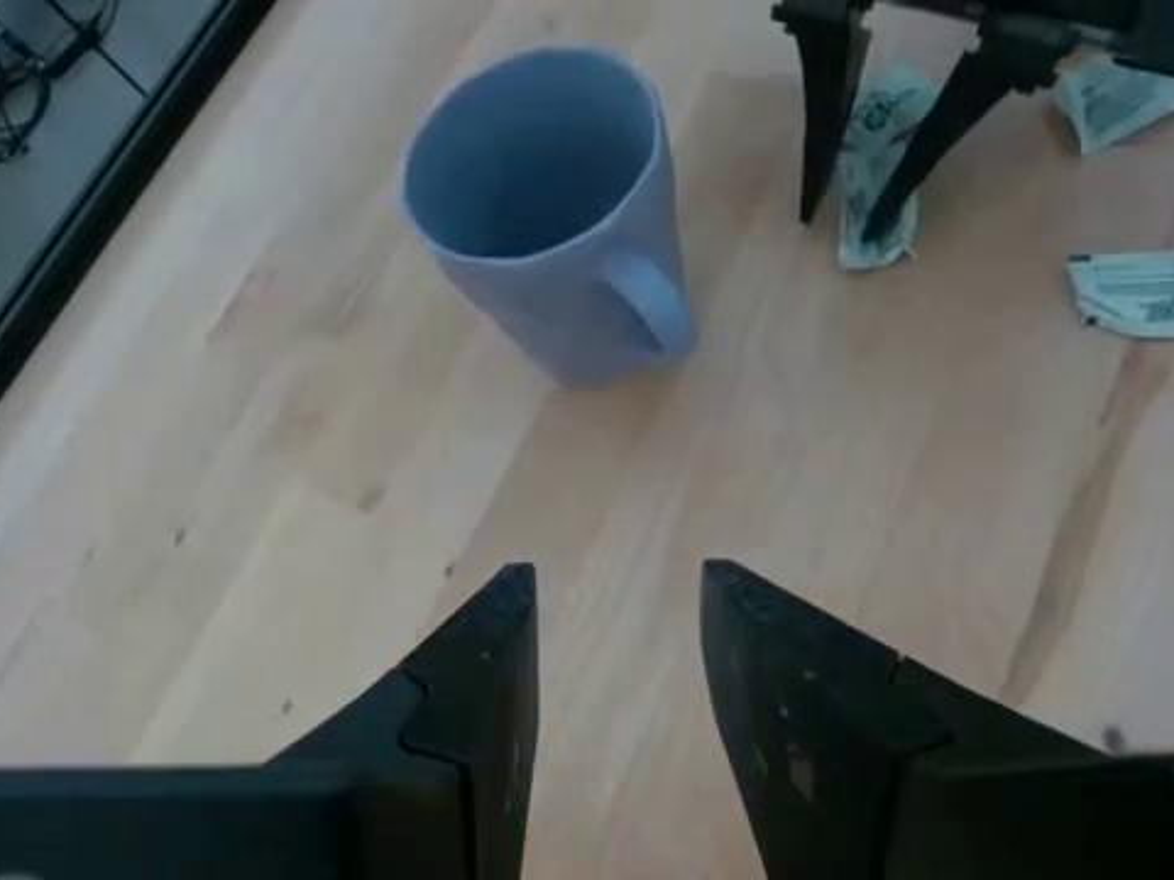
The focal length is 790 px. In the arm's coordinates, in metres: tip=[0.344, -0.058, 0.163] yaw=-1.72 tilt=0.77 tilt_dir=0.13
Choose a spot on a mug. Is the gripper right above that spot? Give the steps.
Mug: pixel (558, 209)
Going straight down, the gripper lands at: (711, 694)
Error right in the picture ~ -0.041 m
Error up in the picture ~ 0.182 m
Picture right, in the arm's axes = (cos(yaw), sin(yaw)) = (cos(-1.72), sin(-1.72)) = (-0.149, -0.989)
Picture up, in the arm's axes = (-sin(yaw), cos(yaw)) = (0.989, -0.149)
Move = error right * picture right + error up * picture up = -0.041 * (-0.149, -0.989) + 0.182 * (0.989, -0.149) = (0.186, 0.013) m
Target = tip + move = (0.344, -0.058) + (0.186, 0.013) = (0.530, -0.045) m
Distance to move = sqrt(0.186**2 + 0.013**2) = 0.186 m
Lined up (within 0.02 m)? 0.186 >= 0.02, so no
